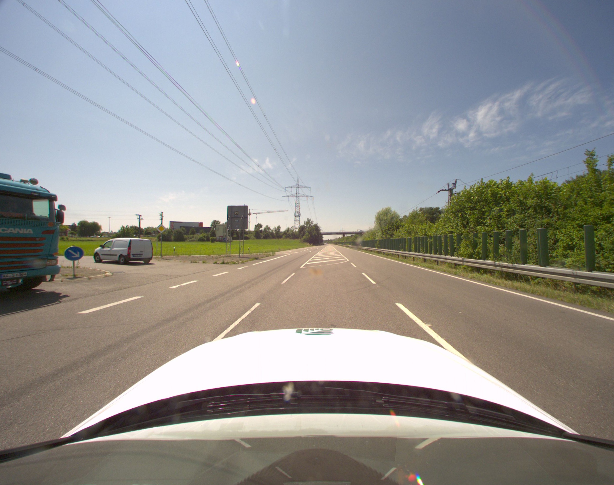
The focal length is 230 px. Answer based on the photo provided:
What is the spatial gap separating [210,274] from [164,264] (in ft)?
23.2

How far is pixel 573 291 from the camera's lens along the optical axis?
6288 millimetres

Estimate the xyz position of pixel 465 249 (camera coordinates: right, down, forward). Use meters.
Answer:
(7.40, 0.39, 11.00)

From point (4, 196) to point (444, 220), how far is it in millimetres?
22852

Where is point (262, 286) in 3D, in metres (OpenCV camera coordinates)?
(-1.76, 1.62, 8.31)

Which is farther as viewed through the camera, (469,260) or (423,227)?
(423,227)

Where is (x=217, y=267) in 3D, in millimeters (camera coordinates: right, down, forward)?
(-6176, 1701, 15066)

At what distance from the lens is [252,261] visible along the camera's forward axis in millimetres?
20358

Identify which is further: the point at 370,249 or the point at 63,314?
the point at 370,249

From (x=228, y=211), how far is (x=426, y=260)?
19620mm

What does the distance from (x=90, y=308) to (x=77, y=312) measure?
0.78 ft

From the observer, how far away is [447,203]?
19145 mm

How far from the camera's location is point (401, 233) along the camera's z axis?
2927cm

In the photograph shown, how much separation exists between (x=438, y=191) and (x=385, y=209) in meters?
8.96

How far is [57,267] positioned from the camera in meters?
7.17

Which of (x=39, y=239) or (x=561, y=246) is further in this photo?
(x=561, y=246)

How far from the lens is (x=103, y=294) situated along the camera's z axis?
23.1 ft

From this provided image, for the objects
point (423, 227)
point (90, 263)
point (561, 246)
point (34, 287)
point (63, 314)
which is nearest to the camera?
point (63, 314)

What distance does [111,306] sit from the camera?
5732mm

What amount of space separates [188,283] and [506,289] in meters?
11.1

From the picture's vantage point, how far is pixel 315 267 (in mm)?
14356

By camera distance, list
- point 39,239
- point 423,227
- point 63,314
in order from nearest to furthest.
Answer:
1. point 63,314
2. point 39,239
3. point 423,227

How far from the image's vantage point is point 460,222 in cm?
1543
